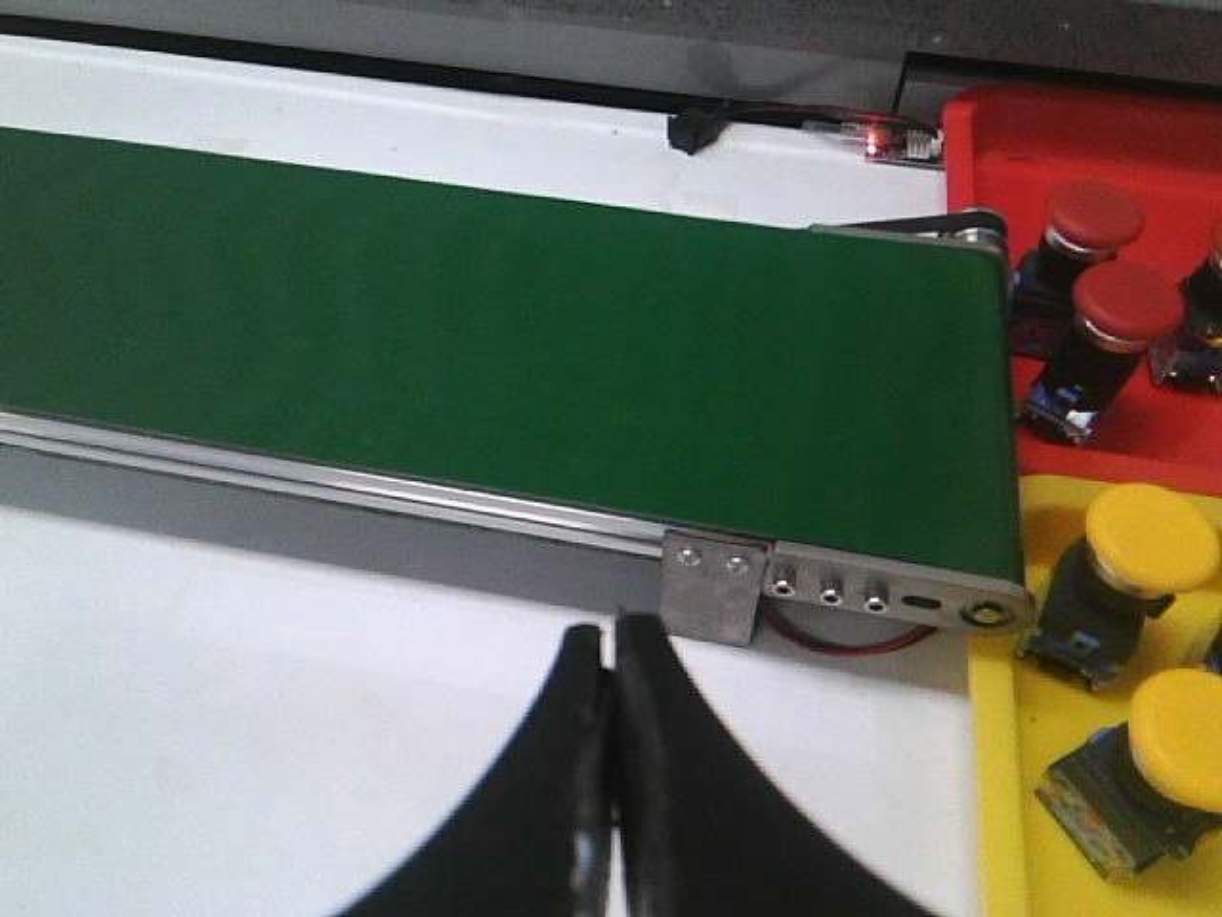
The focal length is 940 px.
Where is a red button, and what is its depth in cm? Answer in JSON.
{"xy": [1096, 214], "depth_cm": 37.5}
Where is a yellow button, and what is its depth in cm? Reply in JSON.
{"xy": [1148, 533], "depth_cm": 28.5}
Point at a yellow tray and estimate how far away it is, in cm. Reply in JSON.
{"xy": [1033, 715], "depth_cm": 32.9}
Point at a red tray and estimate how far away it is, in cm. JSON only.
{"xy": [1016, 138], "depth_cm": 51.1}
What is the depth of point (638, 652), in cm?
10.1
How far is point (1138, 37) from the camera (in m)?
0.45
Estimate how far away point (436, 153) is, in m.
0.53
